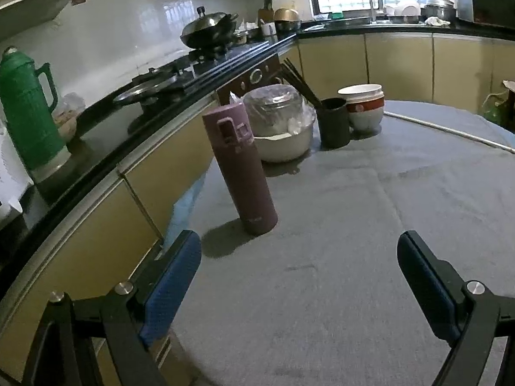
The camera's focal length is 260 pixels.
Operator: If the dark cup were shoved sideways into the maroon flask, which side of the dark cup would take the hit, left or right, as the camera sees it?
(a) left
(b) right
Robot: (a) left
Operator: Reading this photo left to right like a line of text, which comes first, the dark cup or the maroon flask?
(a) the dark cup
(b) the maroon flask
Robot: (b) the maroon flask
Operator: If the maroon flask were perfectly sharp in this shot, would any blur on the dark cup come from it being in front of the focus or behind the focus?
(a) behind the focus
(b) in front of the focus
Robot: (a) behind the focus
